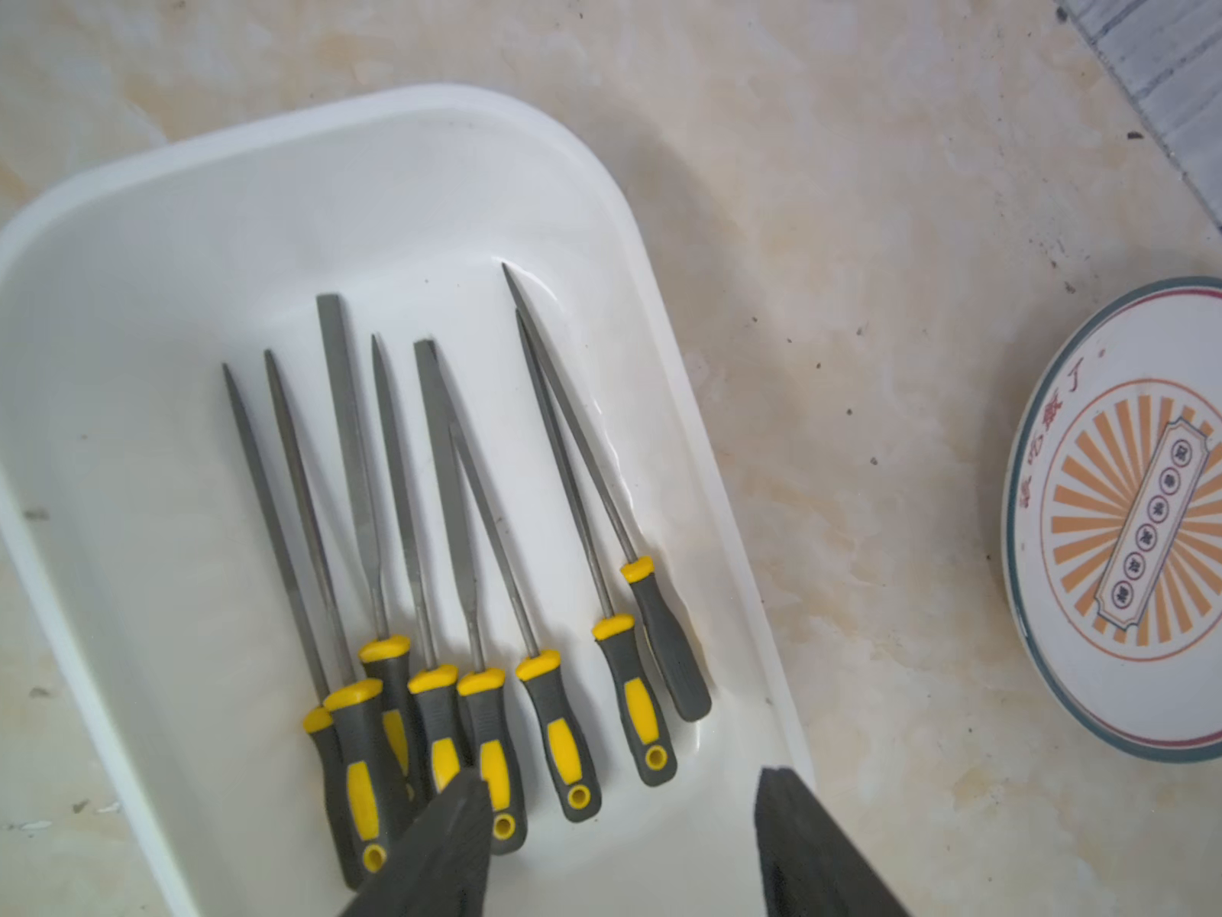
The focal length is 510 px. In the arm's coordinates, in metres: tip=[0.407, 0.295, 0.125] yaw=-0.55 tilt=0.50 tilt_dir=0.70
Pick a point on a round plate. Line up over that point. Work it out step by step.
Round plate: at (1184, 485)
Spot straight below the gripper: (585, 622)
Offset right in the image: about 0.281 m
Offset up in the image: about 0.050 m
Image right, in the arm's axes = (cos(yaw), sin(yaw)) = (cos(-0.55), sin(-0.55)) = (0.853, -0.523)
Image up, in the arm's axes = (-sin(yaw), cos(yaw)) = (0.523, 0.853)
Move = offset right * image right + offset up * image up = 0.281 * (0.853, -0.523) + 0.050 * (0.523, 0.853) = (0.266, -0.104) m
New position = tip + move = (0.407, 0.295) + (0.266, -0.104) = (0.673, 0.191) m
Distance to move = sqrt(0.266^2 + (-0.104)^2) = 0.286 m
Already lined up (within 0.02 m)? 0.286 >= 0.02, so no
